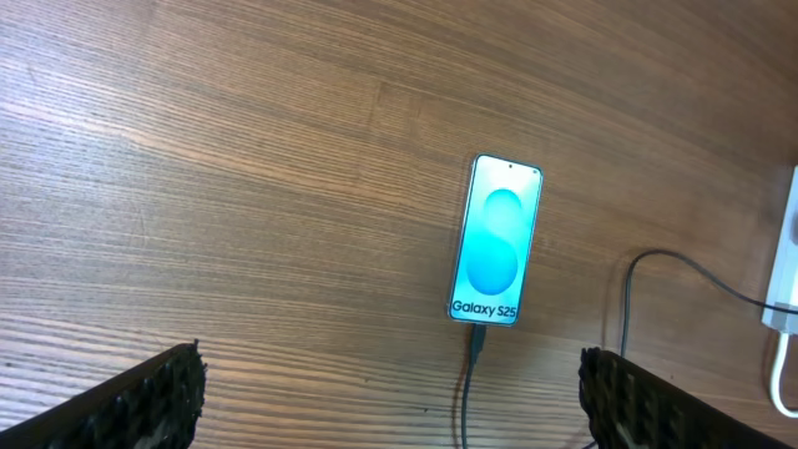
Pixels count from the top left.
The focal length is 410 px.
tool tip to the phone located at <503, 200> (cm) = 28.5
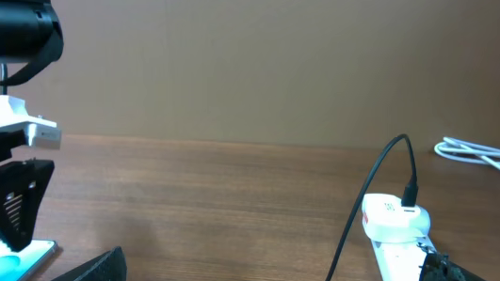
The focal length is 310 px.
tool tip to the phone (cm) = 36.2
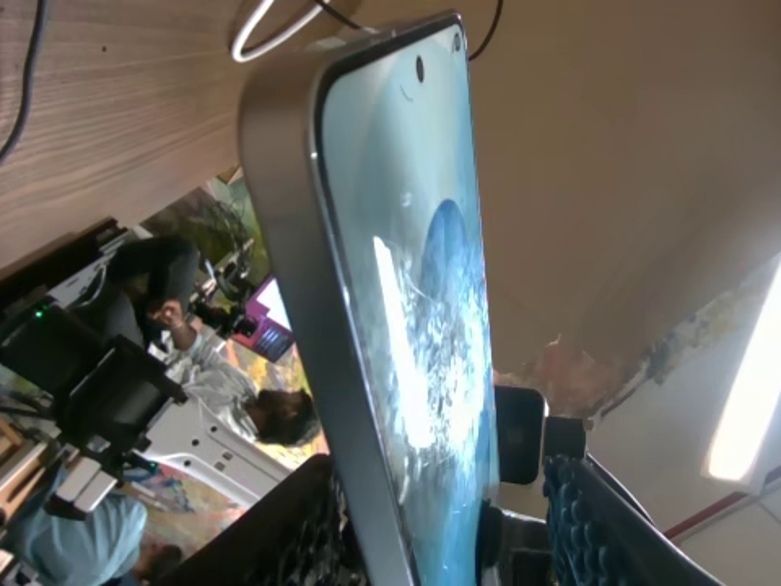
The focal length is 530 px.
tool tip to the phone located at <357, 132> (cm) = 6.5
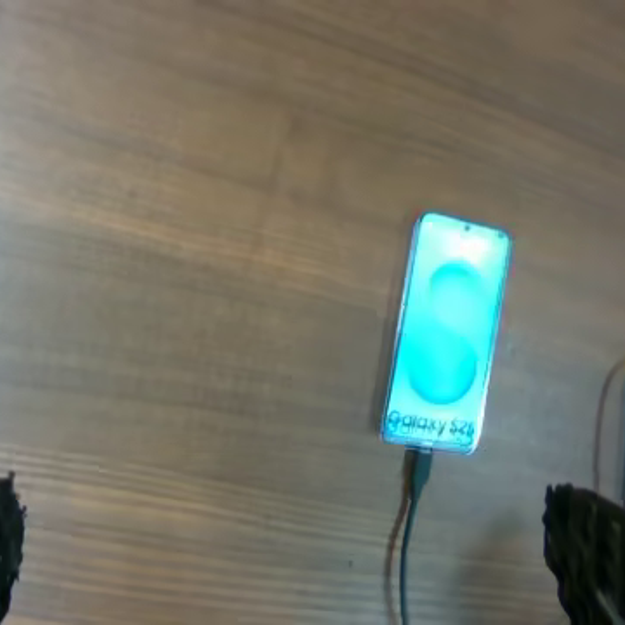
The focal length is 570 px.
tool tip to the phone located at <450, 309> (cm) = 29.0
